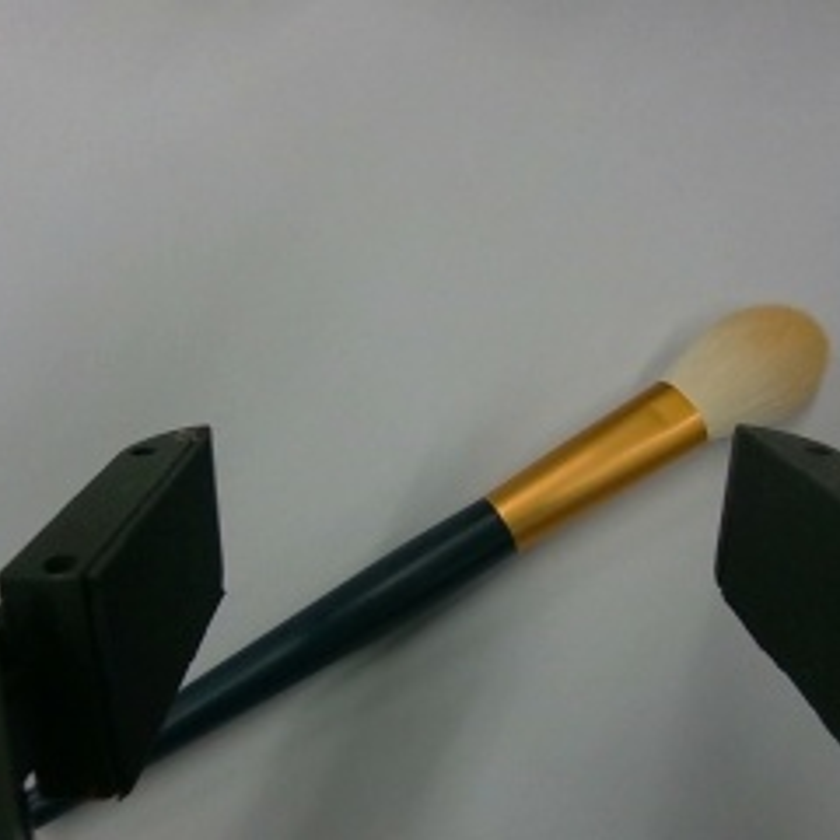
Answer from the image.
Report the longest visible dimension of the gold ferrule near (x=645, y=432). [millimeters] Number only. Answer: 45
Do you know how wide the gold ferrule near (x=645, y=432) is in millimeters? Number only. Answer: 13
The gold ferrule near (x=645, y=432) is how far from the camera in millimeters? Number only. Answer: 154
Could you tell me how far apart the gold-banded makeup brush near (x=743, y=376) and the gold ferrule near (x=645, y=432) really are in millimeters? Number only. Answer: 23
